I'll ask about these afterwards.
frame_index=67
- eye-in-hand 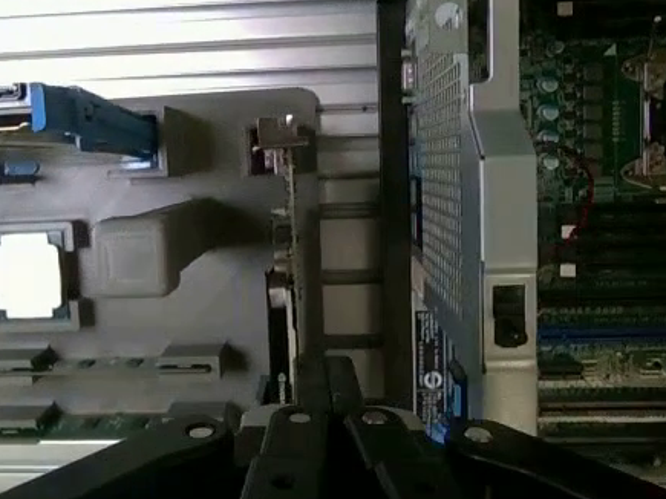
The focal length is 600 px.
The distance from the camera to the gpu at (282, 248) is 30.0 centimetres.
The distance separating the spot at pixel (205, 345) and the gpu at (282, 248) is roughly 11.2 centimetres.
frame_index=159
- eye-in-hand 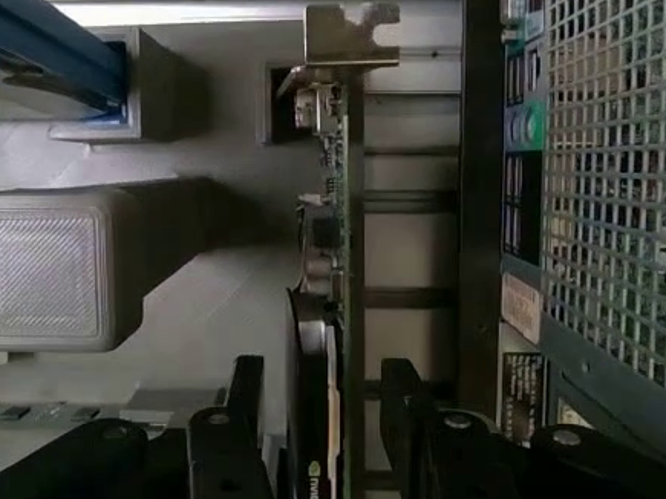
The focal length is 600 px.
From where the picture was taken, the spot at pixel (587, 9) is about 16.6 centimetres away.
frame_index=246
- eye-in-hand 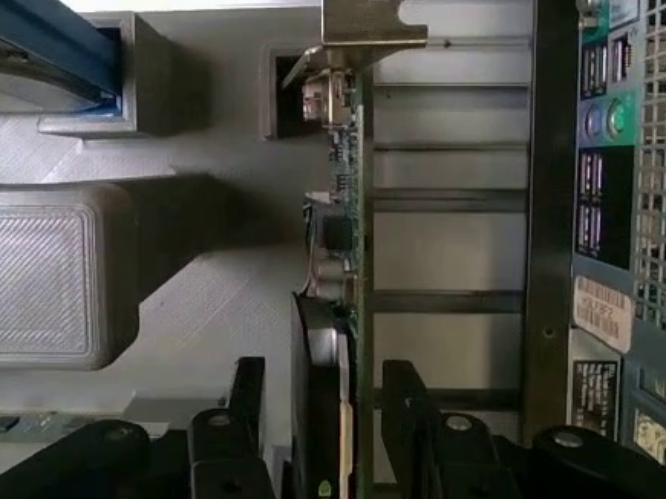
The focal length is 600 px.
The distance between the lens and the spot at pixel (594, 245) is 20.3 centimetres.
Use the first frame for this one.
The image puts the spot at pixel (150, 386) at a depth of 37.7 centimetres.
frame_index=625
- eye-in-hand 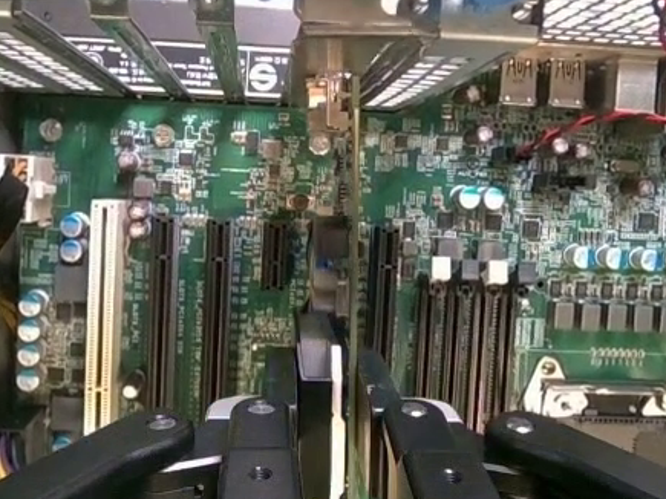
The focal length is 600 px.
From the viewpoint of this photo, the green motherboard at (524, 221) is 24.7 centimetres away.
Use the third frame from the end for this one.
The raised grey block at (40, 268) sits 10.5 centimetres from the camera.
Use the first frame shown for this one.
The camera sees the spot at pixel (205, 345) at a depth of 37.7 centimetres.
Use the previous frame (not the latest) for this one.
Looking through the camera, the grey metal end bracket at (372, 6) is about 10.8 centimetres away.
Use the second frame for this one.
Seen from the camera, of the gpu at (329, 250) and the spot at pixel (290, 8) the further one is the spot at pixel (290, 8).
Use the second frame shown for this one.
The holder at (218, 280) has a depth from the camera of 25.6 centimetres.
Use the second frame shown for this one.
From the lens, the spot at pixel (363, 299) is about 26.2 centimetres away.
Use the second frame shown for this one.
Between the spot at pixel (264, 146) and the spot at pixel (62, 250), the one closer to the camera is the spot at pixel (62, 250).
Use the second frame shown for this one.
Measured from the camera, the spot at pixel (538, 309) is 21.0 centimetres away.
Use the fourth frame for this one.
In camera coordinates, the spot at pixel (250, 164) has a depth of 23.2 centimetres.
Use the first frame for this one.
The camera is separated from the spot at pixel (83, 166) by 35.8 centimetres.
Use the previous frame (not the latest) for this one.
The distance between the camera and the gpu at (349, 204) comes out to 16.6 centimetres.
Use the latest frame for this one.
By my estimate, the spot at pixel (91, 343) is 21.8 centimetres from the camera.
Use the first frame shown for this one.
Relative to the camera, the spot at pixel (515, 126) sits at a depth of 20.2 centimetres.
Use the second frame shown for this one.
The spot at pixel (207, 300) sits 25.7 centimetres from the camera.
